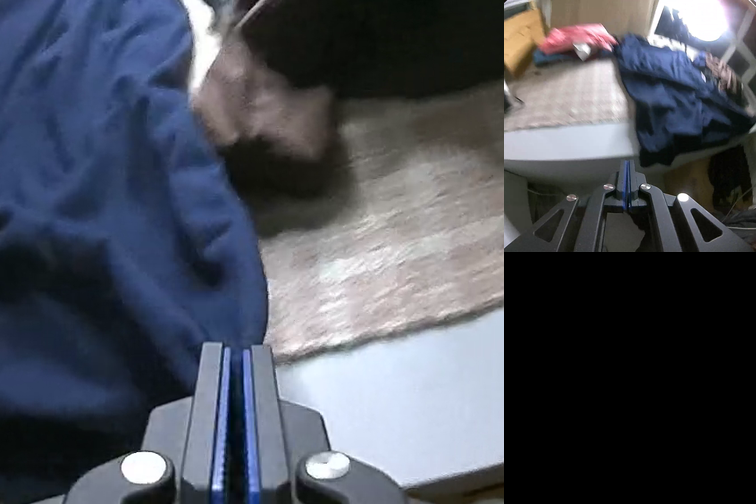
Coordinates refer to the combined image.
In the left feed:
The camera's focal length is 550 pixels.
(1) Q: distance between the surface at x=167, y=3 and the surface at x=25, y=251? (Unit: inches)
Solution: Best guess: 8.7 in.
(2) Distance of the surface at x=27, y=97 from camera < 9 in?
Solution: Nope
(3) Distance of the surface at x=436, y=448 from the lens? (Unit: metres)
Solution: That's 0.209 m.
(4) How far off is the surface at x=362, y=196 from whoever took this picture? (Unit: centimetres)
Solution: 27.7 cm or so.
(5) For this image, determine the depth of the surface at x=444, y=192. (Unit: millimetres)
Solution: 260 mm from the camera.
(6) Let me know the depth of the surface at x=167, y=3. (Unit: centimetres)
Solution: It's roughly 38.4 cm from the lens.
